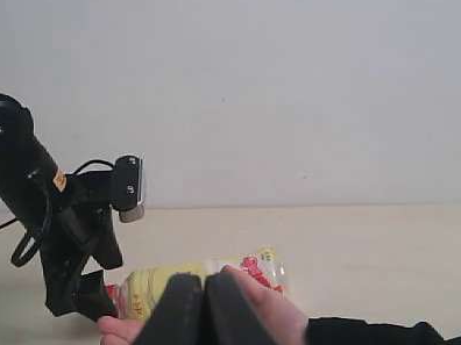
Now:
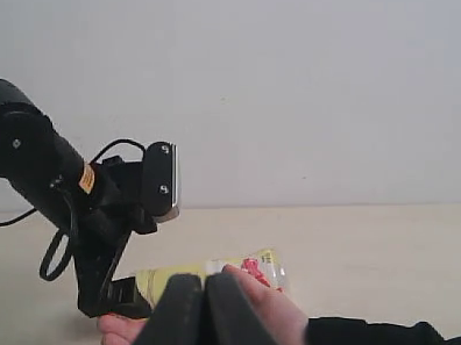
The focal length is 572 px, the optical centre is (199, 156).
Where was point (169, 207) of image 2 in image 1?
moved
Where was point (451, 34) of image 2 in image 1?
[450, 31]
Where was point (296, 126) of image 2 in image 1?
[294, 124]
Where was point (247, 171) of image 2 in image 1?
[245, 170]
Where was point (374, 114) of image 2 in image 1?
[373, 112]
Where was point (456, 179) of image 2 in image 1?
[456, 178]
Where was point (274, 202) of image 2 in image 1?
[272, 202]
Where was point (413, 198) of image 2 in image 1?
[413, 197]
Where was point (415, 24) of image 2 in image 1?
[414, 22]
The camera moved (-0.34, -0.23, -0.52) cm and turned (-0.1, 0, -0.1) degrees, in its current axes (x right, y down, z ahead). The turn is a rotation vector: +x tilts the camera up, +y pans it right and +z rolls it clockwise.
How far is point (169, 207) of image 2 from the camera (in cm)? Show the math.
Match in image 1: it moved, so can't triangulate
Depth ≈ 48.3 cm
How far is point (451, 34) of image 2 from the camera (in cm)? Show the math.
Match in image 1: (450, 31)
Lens distortion: small
With the camera's turn undone = (450, 31) rotated by (0.1, 0, 0.1) degrees = (450, 30)
Shift in y = 30 - 34 = -4 px, too small to triangulate
Depth ≈ 65.6 cm
